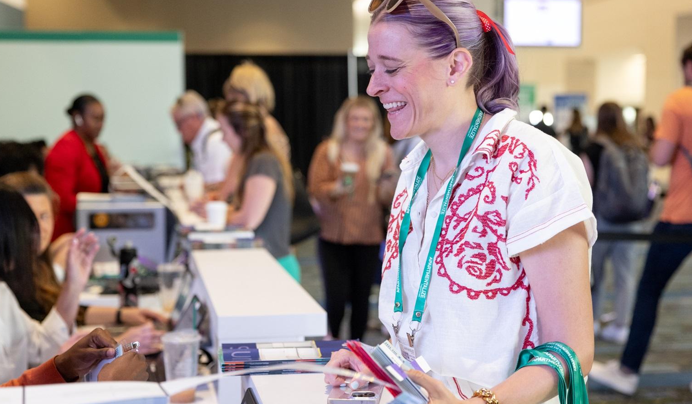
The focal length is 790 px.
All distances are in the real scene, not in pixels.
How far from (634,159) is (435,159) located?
3.74 metres

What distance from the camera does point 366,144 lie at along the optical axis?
431 centimetres

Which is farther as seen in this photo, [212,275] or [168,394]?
[212,275]

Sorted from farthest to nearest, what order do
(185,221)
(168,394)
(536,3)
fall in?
1. (536,3)
2. (185,221)
3. (168,394)

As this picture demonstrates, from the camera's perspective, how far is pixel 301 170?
531 inches

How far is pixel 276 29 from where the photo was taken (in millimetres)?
12350

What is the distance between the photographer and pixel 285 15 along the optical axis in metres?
12.3

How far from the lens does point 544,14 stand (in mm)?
4337

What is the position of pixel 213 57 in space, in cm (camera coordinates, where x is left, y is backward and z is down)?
(209, -1251, -229)

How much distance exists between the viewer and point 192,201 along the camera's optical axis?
4.43m

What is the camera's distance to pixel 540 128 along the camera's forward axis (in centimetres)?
341

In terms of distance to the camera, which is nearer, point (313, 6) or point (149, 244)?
point (149, 244)

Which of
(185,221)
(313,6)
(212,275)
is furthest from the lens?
(313,6)

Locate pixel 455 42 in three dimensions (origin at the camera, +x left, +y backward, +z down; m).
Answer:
(-0.17, -1.21, -0.25)

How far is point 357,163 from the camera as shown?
4.29 metres

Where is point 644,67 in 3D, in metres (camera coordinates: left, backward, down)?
(-5.41, -14.12, -2.44)

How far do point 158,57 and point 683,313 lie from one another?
5583 mm

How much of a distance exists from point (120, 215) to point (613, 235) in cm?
251

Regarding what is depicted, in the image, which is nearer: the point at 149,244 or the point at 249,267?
the point at 249,267

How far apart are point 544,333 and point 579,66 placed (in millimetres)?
18176

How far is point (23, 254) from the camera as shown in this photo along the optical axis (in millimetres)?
2147

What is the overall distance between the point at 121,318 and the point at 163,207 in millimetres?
1398

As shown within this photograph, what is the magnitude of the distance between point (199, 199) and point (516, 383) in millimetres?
3484
